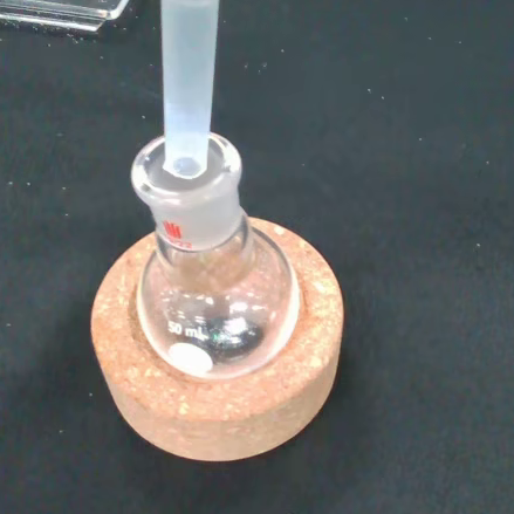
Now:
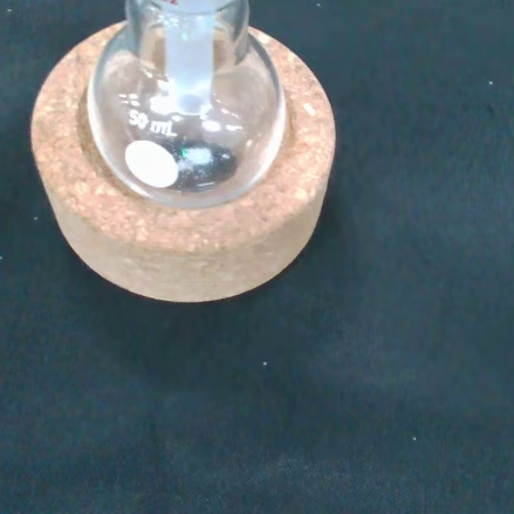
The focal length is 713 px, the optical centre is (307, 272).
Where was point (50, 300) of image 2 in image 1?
[104, 467]
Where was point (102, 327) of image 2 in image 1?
[148, 489]
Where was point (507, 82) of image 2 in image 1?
[493, 243]
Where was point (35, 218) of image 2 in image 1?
[90, 394]
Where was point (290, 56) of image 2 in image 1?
[302, 243]
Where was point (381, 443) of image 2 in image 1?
out of view
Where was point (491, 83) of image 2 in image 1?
[478, 245]
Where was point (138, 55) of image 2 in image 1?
[175, 266]
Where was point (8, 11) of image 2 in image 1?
[66, 215]
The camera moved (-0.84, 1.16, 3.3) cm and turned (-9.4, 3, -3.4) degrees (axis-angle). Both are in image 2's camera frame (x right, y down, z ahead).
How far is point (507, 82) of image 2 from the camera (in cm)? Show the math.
Match in image 1: (493, 243)
Lens distortion: small
With the camera's turn undone = (493, 243) rotated by (9.4, -3, 3.4) degrees = (462, 135)
Parallax in y = 135 − 82 = 53 px
Pixels from centre = 135 − 272 = -137 px
Depth = (focal length × move down − pixels from centre × move ahead) / parallax = (713 × 1.16 − (-137) × 3.3) / 53 = (827.08 − (-452.1)) / 53 = 1279.18 / 53 = 24.1 cm
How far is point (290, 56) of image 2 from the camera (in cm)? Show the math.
Match in image 1: (302, 243)
Lens distortion: small
With the camera's turn undone = (302, 243) rotated by (9.4, -3, 3.4) degrees = (269, 122)
Parallax in y = 122 − 56 = 66 px
Pixels from centre = 122 − 272 = -150 px
Depth = (focal length × move down − pixels from centre × move ahead) / parallax = (713 × 1.16 − (-150) × 3.3) / 66 = (827.08 − (-495)) / 66 = 1322.08 / 66 = 20.0 cm
